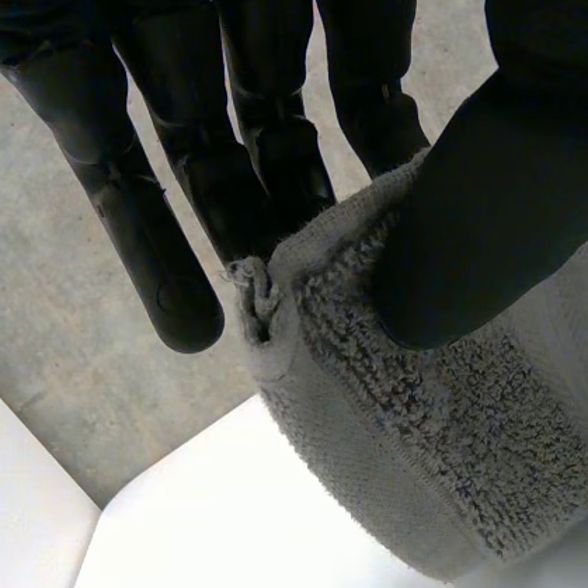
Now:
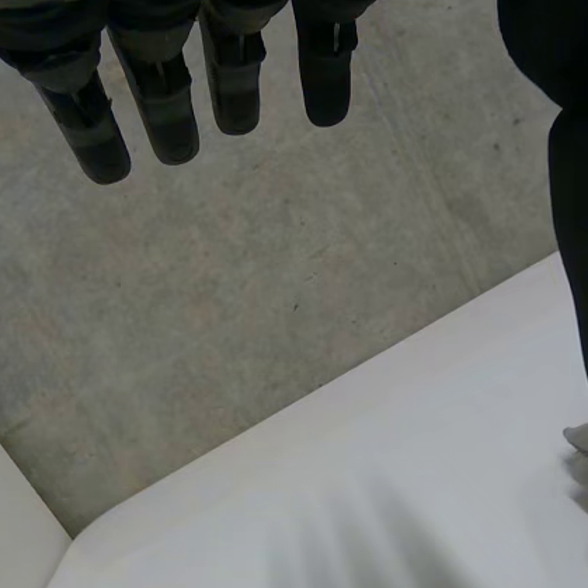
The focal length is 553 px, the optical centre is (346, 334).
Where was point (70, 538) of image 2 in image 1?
[99, 508]
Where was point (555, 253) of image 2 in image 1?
hidden
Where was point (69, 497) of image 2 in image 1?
[93, 468]
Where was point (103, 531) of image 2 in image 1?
[133, 496]
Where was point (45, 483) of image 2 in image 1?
[67, 455]
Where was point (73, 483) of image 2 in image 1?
[96, 453]
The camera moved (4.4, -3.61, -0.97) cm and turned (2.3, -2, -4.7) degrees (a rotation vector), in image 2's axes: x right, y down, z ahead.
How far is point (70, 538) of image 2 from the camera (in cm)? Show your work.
In image 1: (99, 508)
Lens distortion: small
Without the rotation = (99, 508) rotated by (-2.3, 2, 4.7) degrees = (105, 510)
Parallax in x = 105 - 70 = 35 px
Pixels from centre = 105 - 346 = -241 px
Depth = (focal length * move right - pixels from centre * move ahead) / parallax = (553 * 4.4 - (-241) * (-0.97)) / 35 = (2433.2 - 233.77) / 35 = 2199.43 / 35 = 62.8 cm
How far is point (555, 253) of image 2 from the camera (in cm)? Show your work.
In image 1: hidden, so can't triangulate
Depth ~ 70.4 cm
